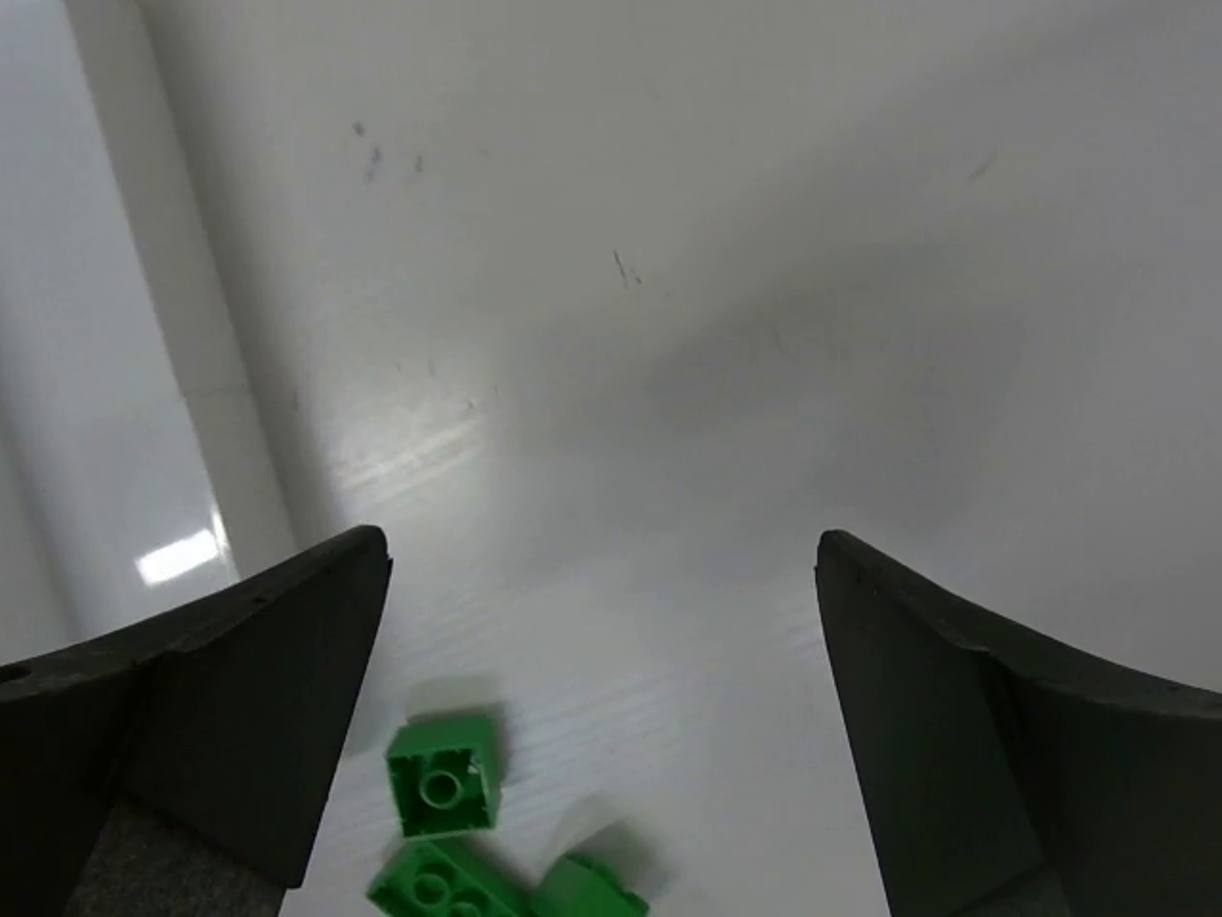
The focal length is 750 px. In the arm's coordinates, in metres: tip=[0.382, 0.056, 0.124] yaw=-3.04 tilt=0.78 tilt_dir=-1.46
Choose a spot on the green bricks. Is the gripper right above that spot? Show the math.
Green bricks: pixel (449, 768)
Spot straight below the gripper: (615, 482)
Gap right in the image: about -0.053 m
Gap up in the image: about -0.093 m
Image right, in the arm's axes = (cos(yaw), sin(yaw)) = (cos(-3.04), sin(-3.04)) = (-0.995, -0.101)
Image up, in the arm's axes = (-sin(yaw), cos(yaw)) = (0.101, -0.995)
Move = gap right * image right + gap up * image up = -0.053 * (-0.995, -0.101) + (-0.093) * (0.101, -0.995) = (0.043, 0.098) m
New position = tip + move = (0.382, 0.056) + (0.043, 0.098) = (0.425, 0.154) m
Distance to move = sqrt(0.043^2 + 0.098^2) = 0.107 m
Lined up (within 0.02 m)? 0.107 >= 0.02, so no
